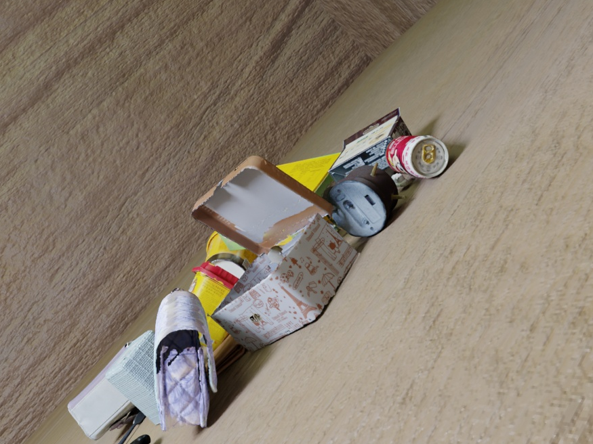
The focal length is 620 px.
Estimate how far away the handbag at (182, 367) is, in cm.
79.9
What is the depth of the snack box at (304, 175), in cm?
105.3
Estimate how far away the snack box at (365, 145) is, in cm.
96.5
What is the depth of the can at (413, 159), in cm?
82.2
